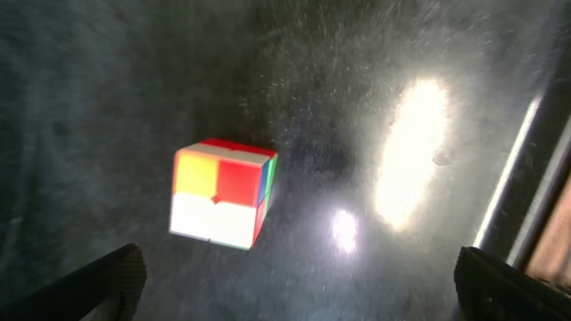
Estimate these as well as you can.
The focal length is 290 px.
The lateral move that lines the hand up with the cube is 3.5 cm to the left.
